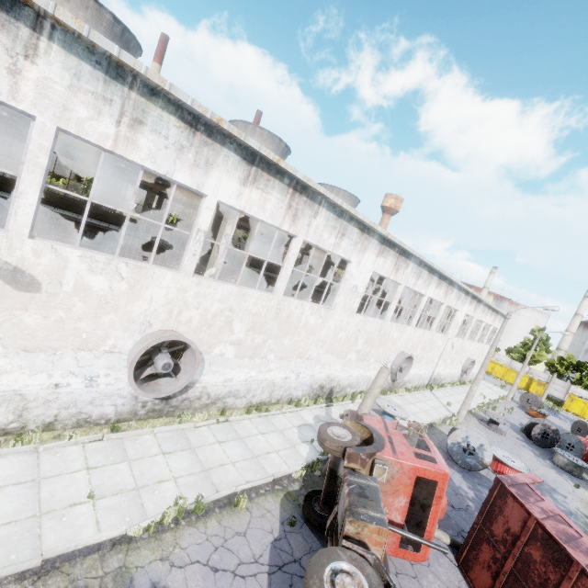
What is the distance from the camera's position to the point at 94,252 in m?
7.89

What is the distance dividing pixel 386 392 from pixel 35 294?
69.7ft

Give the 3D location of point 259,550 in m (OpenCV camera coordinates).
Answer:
(-0.87, 6.48, 7.41)

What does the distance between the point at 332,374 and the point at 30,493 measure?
13237mm

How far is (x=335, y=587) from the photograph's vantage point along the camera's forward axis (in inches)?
180

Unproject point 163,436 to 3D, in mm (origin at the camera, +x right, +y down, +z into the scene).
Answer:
(-4411, 4814, 9906)

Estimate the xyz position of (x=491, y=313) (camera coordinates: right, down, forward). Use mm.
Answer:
(23633, 2358, 35094)

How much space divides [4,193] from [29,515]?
68.0 ft

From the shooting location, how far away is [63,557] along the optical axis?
19.2 feet

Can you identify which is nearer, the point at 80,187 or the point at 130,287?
the point at 130,287

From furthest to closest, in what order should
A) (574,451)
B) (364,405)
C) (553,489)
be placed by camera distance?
(574,451)
(553,489)
(364,405)

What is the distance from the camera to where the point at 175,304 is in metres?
9.65

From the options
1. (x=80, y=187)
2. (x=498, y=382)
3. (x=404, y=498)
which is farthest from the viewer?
(x=498, y=382)

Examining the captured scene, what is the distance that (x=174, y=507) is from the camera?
24.7ft

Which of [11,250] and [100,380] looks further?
[100,380]

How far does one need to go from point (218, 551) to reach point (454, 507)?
32.9 feet

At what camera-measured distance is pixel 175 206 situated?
3256cm

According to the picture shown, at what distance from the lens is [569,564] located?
6.66 m

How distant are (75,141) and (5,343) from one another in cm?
1951

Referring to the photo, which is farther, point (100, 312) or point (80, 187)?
point (80, 187)

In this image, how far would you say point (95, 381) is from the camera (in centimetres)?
885

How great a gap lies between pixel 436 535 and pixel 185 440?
358 inches

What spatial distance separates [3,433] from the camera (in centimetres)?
780
